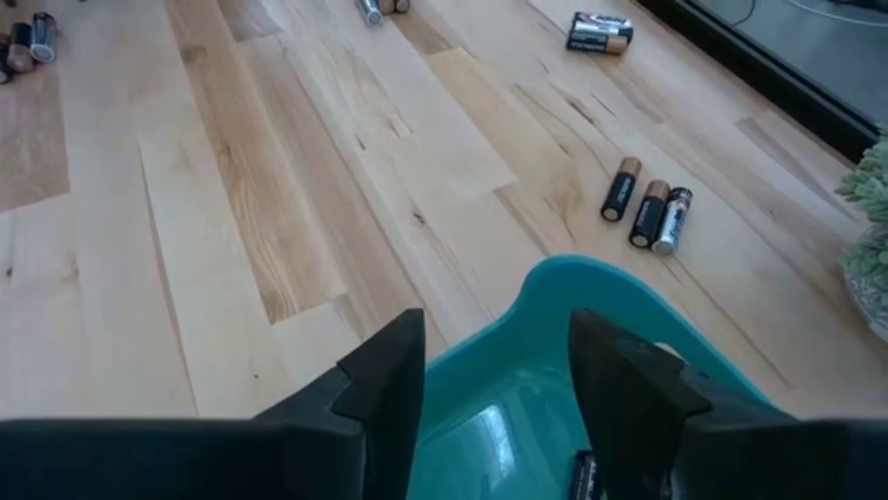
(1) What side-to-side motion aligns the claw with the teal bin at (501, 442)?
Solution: 1.2 centimetres to the right
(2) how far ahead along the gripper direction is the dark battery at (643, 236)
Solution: approximately 15.6 centimetres
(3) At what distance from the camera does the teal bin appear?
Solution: approximately 20.6 centimetres
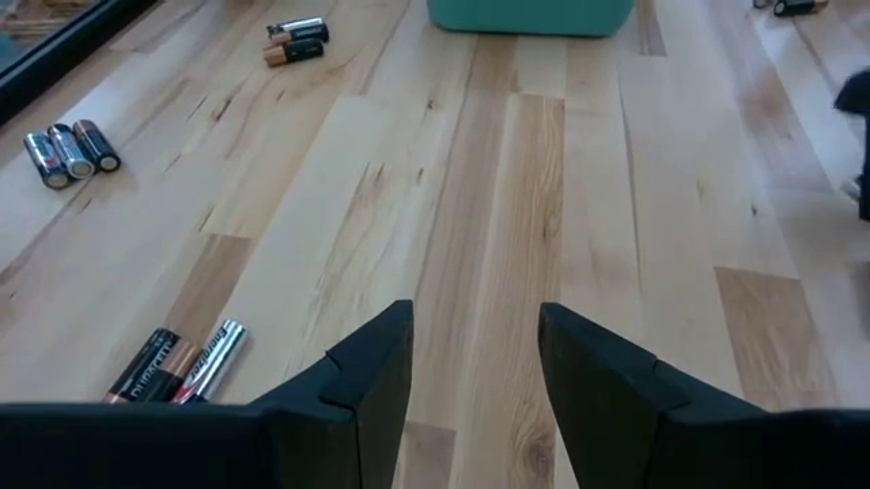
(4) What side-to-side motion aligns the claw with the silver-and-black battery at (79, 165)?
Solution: 24.1 centimetres to the left
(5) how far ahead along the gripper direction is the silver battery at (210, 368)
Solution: approximately 7.1 centimetres
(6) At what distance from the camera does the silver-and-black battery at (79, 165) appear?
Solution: approximately 27.8 centimetres
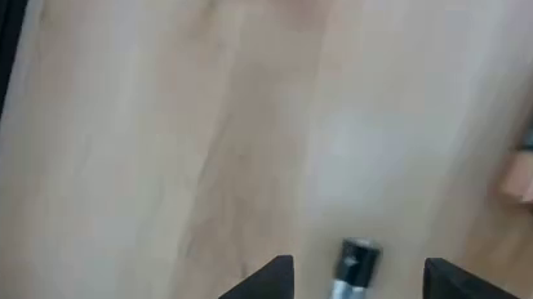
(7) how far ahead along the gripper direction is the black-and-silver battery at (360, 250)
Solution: approximately 4.4 centimetres
